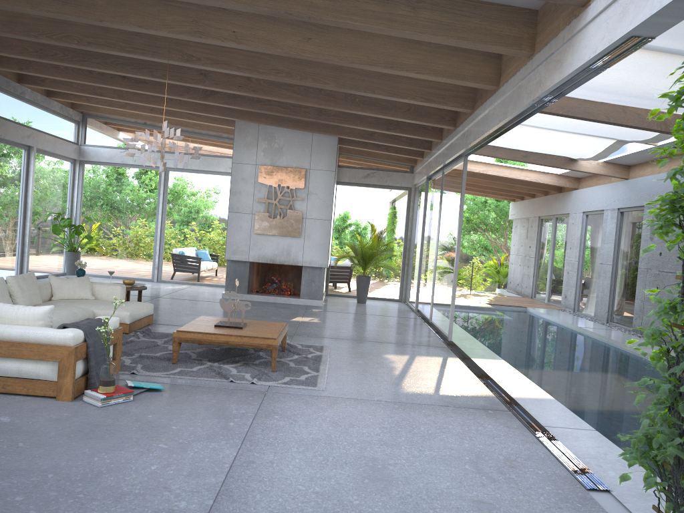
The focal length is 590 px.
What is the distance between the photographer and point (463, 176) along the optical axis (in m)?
8.64

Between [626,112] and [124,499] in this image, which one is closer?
[124,499]

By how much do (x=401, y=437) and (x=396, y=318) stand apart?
662 centimetres

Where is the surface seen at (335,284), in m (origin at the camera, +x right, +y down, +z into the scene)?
(-0.15, 0.65, 13.88)

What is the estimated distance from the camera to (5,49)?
8638 mm

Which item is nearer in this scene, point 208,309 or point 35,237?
point 208,309

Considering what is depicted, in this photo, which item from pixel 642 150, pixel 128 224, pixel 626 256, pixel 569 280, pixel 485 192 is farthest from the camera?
pixel 485 192

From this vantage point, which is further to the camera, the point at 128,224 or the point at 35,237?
the point at 128,224

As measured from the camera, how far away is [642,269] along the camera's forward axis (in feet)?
37.4

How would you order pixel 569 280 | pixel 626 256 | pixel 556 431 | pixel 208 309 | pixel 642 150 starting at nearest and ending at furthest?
pixel 556 431
pixel 208 309
pixel 642 150
pixel 626 256
pixel 569 280

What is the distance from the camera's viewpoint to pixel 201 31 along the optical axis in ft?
20.7

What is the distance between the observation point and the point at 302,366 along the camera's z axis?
6258mm

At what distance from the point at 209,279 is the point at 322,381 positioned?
8.73m

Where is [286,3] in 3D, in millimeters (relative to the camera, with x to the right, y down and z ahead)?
(-484, -2195, 5143)

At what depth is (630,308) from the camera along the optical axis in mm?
11912

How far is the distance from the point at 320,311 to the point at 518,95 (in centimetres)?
622

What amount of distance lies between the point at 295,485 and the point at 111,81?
27.9 feet

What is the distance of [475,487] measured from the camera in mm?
3489

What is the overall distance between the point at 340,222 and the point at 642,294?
649cm

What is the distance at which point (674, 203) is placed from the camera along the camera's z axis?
2703 millimetres

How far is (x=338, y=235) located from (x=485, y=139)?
692 centimetres

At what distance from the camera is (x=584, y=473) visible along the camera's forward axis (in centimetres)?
384

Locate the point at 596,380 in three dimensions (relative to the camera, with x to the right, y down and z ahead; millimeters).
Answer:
(3065, 1490, 7125)
